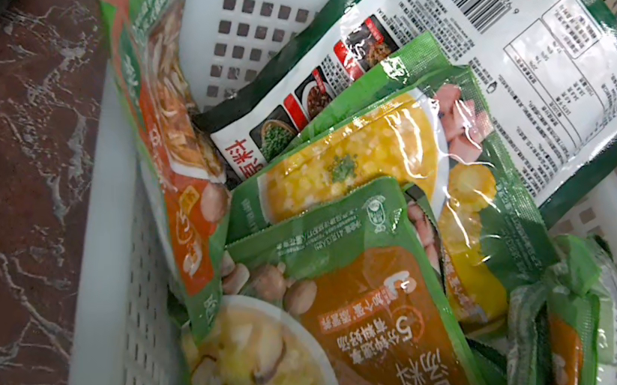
Please report the distance between the lens and the white basket at (100, 183). I need it in centimeters. Format: JSON Answer: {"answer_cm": 18}
Please report the distance between the lens and the condiment packets at (378, 183). I need it in centimeters. Format: JSON Answer: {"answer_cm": 24}
Please report the distance between the lens and the point at (366, 31). I need it in centimeters. Format: JSON Answer: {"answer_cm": 28}
Please report the distance between the lens and the point at (287, 75). I need it in centimeters. Format: JSON Answer: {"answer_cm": 27}
Please report the distance between the lens and the point at (405, 171). I need it in centimeters. Format: JSON Answer: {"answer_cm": 25}
Please report the distance between the lens and the point at (307, 28). I need it in centimeters. Format: JSON Answer: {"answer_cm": 27}
depth of the point at (327, 55)
I need it in centimeters. Format: JSON Answer: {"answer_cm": 28}
